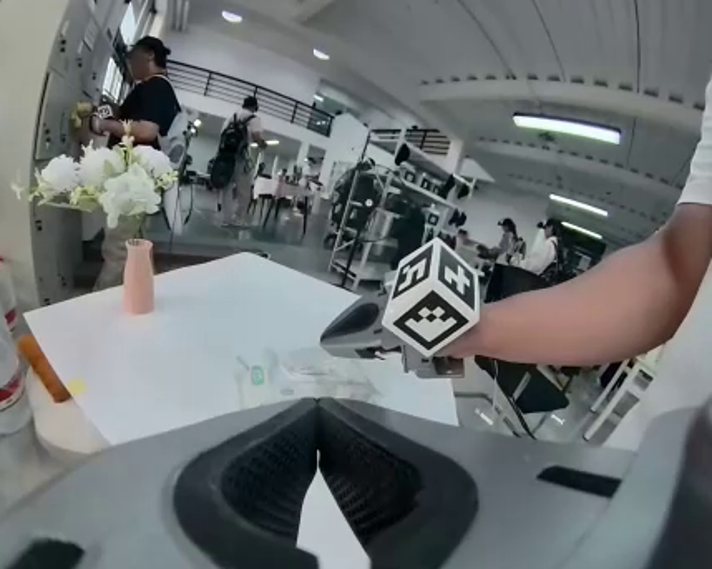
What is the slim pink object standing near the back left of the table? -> A flower vase
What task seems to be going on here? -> Someone seems to be using hand-held grippers to handle clear plastic items on a white-covered table.
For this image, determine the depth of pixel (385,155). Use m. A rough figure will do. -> 3.2 metres
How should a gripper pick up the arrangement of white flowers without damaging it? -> Grip the body of its holder gently and keep it upright, without squeezing the petals.
